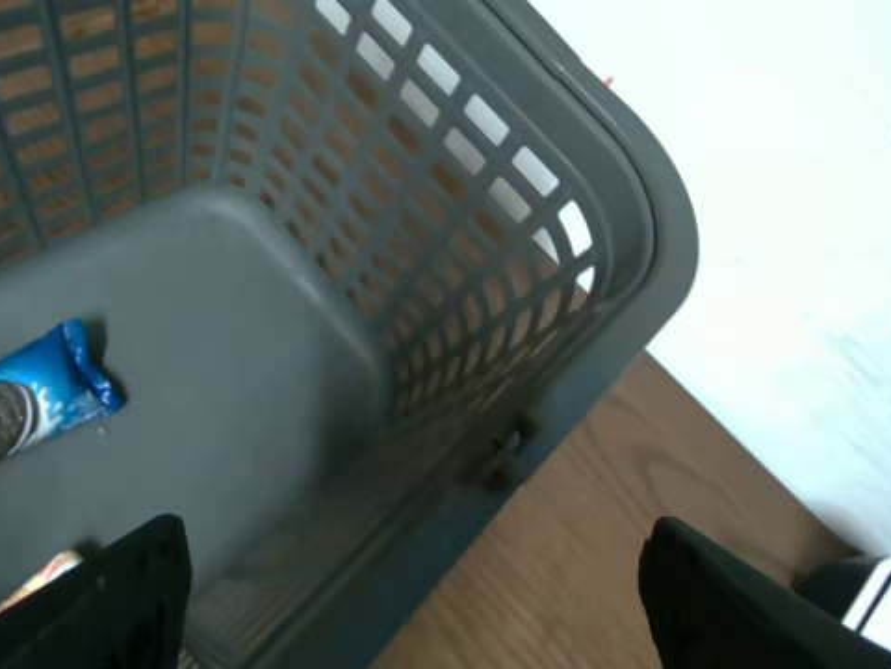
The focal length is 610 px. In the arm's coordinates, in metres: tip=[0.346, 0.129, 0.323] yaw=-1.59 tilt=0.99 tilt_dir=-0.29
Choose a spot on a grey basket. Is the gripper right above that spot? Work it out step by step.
Grey basket: at (377, 266)
Where the gripper would land: (307, 583)
Gap right in the image: about 0.071 m
Gap up in the image: about 0.218 m
Image right, in the arm's axes = (cos(yaw), sin(yaw)) = (cos(-1.59), sin(-1.59)) = (-0.019, -1.000)
Image up, in the arm's axes = (-sin(yaw), cos(yaw)) = (1.000, -0.019)
Move = gap right * image right + gap up * image up = 0.071 * (-0.019, -1.000) + 0.218 * (1.000, -0.019) = (0.217, -0.075) m
Goal = tip + move = (0.346, 0.129) + (0.217, -0.075) = (0.563, 0.054) m
Distance to move = sqrt(0.217^2 + (-0.075)^2) = 0.230 m
Lined up (within 0.02 m)? 0.230 >= 0.02, so no
